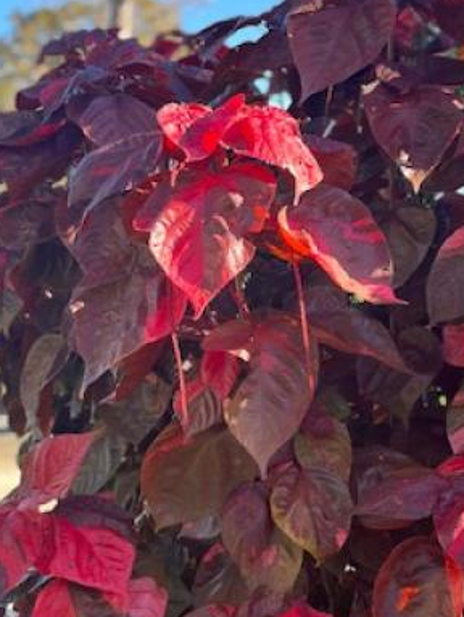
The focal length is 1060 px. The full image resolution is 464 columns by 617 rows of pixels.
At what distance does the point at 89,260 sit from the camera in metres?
0.78

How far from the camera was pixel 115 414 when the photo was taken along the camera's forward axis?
37.1 inches

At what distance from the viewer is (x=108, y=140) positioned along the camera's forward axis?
846 millimetres

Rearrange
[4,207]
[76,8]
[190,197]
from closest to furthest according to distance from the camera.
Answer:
1. [190,197]
2. [4,207]
3. [76,8]

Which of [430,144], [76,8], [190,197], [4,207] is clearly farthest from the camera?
[76,8]

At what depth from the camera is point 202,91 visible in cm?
105

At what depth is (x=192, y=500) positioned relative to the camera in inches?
32.3

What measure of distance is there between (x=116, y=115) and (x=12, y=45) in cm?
1349

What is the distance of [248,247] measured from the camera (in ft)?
2.30

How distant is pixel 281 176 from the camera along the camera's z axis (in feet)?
2.67

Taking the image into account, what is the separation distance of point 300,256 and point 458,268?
0.46ft

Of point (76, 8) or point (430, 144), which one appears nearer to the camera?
point (430, 144)

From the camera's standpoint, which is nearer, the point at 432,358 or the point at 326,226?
the point at 326,226

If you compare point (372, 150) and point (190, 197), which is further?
point (372, 150)

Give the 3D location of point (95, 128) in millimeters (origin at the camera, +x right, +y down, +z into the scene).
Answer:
(-108, -143, 864)

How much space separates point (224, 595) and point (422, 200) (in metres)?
0.45

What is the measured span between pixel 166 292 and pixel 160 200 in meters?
0.06

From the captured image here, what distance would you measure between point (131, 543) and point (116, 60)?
1.60ft

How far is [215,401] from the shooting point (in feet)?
2.60

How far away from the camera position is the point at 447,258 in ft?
2.73

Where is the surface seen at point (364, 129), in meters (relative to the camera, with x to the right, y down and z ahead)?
(0.13, -0.17, 1.04)

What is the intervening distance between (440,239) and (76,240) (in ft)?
1.37

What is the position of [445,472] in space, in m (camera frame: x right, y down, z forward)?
(0.16, 0.12, 0.76)
